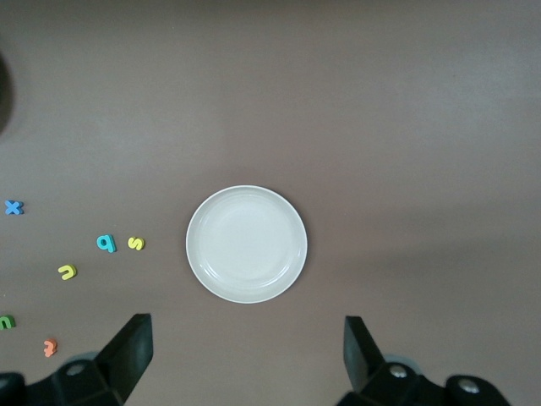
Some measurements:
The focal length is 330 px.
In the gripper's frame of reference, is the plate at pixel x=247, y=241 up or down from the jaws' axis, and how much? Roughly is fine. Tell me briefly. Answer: Shift 2 in down.
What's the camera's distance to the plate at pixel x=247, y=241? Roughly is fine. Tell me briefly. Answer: 22 in.
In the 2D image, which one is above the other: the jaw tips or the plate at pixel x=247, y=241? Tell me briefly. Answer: The plate at pixel x=247, y=241 appears above the jaw tips in the 2D image.
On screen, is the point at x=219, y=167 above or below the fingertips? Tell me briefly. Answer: The point at x=219, y=167 appears above the fingertips in the image.
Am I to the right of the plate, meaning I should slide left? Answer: yep
